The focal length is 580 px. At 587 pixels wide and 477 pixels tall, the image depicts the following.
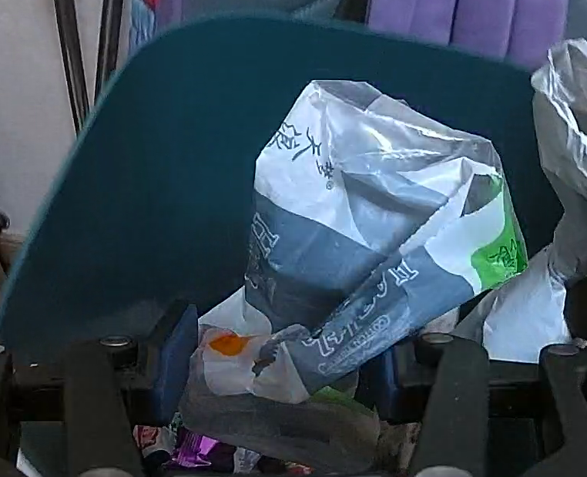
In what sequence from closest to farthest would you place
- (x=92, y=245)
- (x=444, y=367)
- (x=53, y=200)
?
(x=444, y=367)
(x=53, y=200)
(x=92, y=245)

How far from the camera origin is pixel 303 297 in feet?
0.422

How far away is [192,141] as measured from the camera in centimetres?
28.6

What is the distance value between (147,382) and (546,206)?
0.790ft

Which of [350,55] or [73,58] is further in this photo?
[73,58]

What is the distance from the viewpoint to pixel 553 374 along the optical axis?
0.084m

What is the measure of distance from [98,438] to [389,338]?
61 mm

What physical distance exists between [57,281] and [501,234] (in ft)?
0.460

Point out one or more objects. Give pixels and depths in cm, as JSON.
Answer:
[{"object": "teal bin", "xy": [206, 156], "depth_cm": 29.8}]

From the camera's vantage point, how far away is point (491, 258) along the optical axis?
12.0 centimetres

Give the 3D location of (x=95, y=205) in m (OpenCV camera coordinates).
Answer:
(-0.075, -0.012, 0.209)

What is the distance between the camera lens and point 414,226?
12.0cm

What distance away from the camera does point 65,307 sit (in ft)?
0.623

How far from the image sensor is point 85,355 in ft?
0.317

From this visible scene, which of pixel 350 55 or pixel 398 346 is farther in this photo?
pixel 350 55

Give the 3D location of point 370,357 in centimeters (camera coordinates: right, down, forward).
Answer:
(1.5, 2.4, 11.3)

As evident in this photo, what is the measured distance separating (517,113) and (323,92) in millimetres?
186

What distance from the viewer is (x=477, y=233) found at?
118mm
